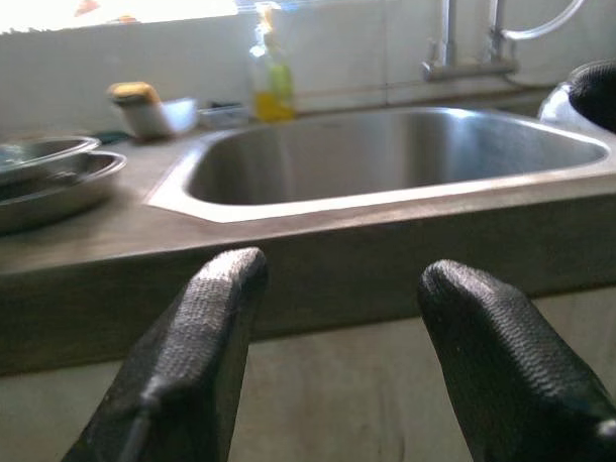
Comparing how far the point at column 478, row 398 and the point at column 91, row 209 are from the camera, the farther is the point at column 91, row 209.
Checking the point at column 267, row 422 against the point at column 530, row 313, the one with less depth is the point at column 530, row 313.
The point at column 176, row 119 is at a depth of 649 millimeters.
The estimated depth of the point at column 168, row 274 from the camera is 252 millimeters.
